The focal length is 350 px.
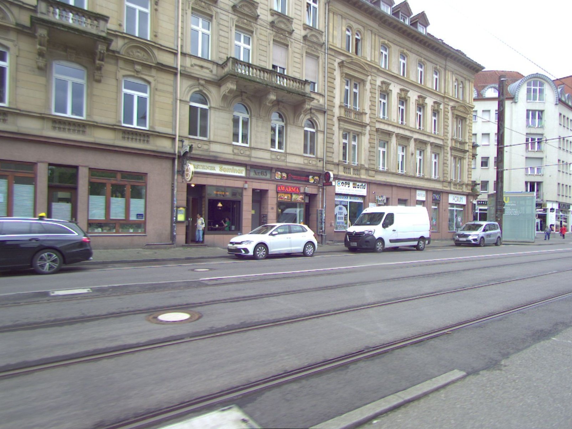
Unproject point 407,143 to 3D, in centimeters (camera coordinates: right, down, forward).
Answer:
(947, -535, 2772)

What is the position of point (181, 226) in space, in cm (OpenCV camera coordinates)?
(-506, 56, 1693)

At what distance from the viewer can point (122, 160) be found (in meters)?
15.3

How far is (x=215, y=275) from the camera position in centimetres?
869

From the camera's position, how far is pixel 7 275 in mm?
8591

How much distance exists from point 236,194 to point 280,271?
10.9m

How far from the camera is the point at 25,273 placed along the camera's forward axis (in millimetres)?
8955

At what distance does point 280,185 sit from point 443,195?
57.3 ft

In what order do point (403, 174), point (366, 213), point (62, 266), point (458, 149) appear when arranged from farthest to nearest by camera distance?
point (458, 149) → point (403, 174) → point (366, 213) → point (62, 266)

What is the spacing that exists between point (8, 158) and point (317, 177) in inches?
601

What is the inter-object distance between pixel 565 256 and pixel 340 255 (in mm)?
9886

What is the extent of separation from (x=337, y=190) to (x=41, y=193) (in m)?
16.0

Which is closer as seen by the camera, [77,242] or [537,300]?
[537,300]

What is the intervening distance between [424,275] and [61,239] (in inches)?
384

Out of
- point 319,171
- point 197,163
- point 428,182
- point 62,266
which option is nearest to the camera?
point 62,266

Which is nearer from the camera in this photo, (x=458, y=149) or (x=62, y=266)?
(x=62, y=266)

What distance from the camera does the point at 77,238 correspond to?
32.4 ft

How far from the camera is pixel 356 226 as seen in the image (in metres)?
18.3

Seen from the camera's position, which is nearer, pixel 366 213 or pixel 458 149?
pixel 366 213

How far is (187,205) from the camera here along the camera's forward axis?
62.5 feet

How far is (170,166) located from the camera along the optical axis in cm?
1667

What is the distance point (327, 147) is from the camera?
2248 centimetres

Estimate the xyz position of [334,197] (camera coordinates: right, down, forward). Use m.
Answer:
(3.19, -1.10, 23.22)
